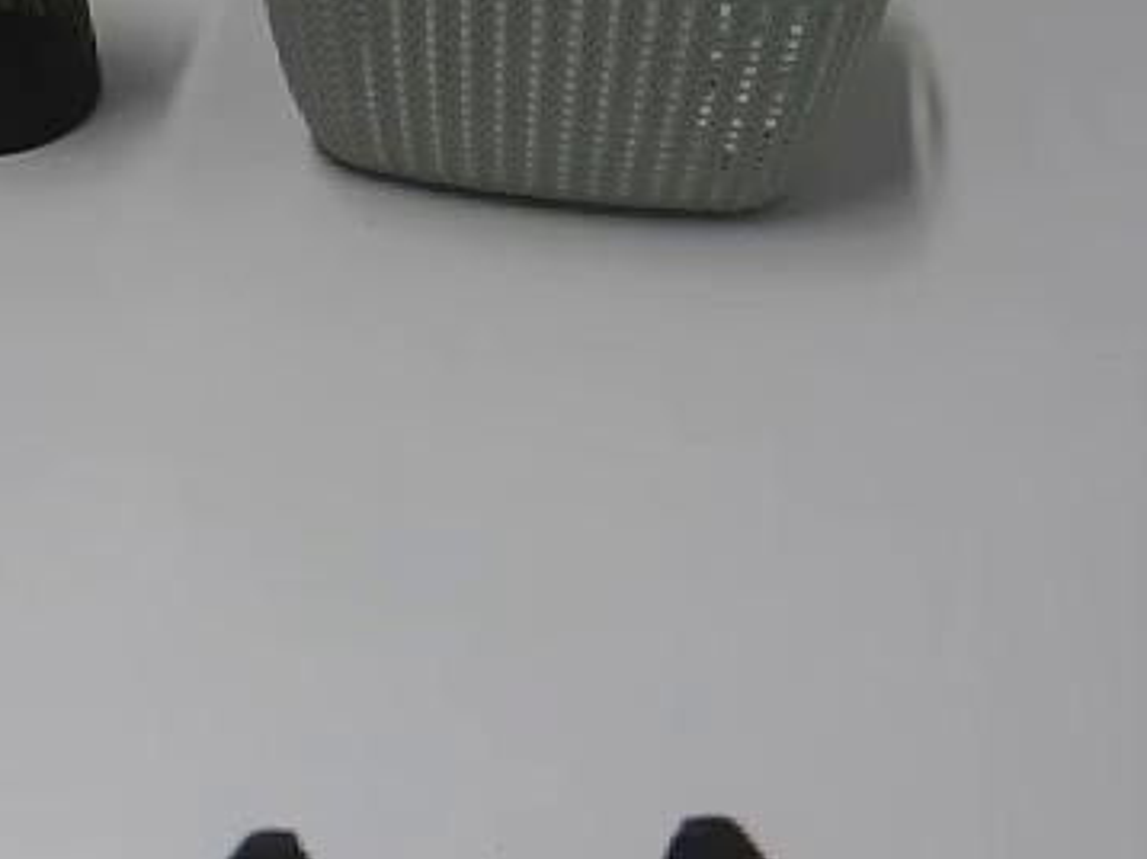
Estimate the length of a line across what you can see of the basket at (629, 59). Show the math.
True size: about 17.5 cm
Edge pixels: (283, 62), (850, 62)
Size in pixels = 850 - 283 = 567 px
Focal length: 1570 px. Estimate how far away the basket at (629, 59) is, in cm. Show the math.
Depth = focal length * true size / size in pixels = 1570 * 17.5 / 567 = 48.5 cm
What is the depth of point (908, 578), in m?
0.427
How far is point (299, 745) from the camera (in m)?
0.386
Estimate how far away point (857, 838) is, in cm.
37.7
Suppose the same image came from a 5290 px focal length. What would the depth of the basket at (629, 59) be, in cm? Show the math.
Depth = focal length * true size / size in pixels = 5290 * 17.5 / 567 = 163.3 cm
